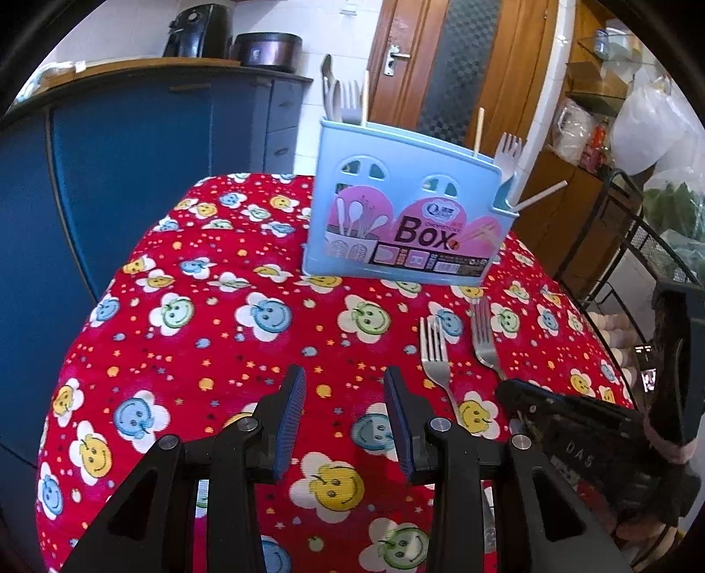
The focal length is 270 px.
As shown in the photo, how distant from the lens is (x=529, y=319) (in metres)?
0.24

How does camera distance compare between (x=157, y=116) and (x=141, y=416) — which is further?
(x=157, y=116)

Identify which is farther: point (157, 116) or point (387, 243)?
point (157, 116)

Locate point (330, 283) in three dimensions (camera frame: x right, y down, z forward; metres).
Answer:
(-0.013, -0.015, 0.222)

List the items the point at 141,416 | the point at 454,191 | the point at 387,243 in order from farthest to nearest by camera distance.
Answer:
the point at 387,243
the point at 454,191
the point at 141,416

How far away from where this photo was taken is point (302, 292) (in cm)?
20.8

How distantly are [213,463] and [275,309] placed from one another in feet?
0.45

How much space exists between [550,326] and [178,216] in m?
0.47

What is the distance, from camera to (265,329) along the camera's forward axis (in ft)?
0.60

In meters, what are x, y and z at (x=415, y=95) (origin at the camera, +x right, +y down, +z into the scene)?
(0.333, -0.999, 1.011)

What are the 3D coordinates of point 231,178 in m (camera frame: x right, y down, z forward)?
(-0.184, -0.198, 0.377)

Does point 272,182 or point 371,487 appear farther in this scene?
point 272,182

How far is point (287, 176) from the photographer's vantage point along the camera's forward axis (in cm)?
39.2

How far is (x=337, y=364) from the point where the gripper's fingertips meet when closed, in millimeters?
51

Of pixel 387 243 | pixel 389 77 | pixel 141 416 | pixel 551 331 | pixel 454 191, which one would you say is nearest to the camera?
pixel 141 416

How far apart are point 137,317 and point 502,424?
0.29m

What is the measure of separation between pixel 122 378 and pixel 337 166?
21.3cm

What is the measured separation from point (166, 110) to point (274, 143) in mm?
693

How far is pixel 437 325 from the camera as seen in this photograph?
0.22 metres

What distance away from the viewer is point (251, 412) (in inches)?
5.60

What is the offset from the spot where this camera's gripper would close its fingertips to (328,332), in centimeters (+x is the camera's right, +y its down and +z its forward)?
(-1.3, -1.3, 6.4)

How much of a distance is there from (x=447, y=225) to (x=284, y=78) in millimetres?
1083

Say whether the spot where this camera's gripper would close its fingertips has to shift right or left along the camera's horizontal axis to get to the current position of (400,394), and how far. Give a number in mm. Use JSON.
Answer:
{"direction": "right", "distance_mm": 20}

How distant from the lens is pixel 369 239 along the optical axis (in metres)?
0.22

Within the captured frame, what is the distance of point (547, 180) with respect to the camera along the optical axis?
34.34 inches

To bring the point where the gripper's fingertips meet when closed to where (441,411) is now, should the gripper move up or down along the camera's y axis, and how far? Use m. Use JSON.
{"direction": "down", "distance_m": 0.038}

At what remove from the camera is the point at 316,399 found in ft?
0.52
